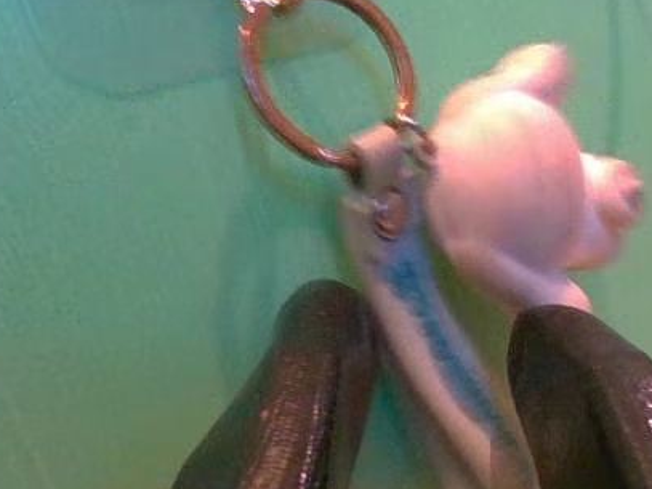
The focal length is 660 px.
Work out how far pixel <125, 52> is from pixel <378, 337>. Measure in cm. 5.5
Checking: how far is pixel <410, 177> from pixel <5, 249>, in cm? 5.7
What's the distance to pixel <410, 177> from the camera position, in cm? 9.9
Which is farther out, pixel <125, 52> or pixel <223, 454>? pixel <125, 52>
